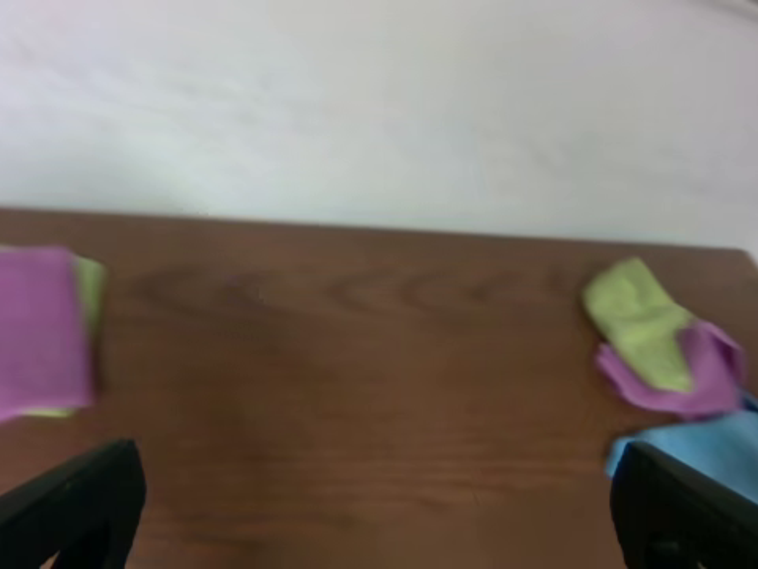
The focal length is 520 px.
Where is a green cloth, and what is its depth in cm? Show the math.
Location: (634, 310)
Edge pixels: (600, 275), (689, 371)
Size in the image = sqrt((689 - 600)^2 + (371 - 275)^2) = 131 px
True size: about 16.6 cm
Distance = focal length * true size / size in the image = 520 * 16.6 / 131 = 65.9 cm
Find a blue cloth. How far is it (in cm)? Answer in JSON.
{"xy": [739, 448], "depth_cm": 63.3}
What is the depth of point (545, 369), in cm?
63.6
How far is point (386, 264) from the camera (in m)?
0.651
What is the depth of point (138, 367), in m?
0.469
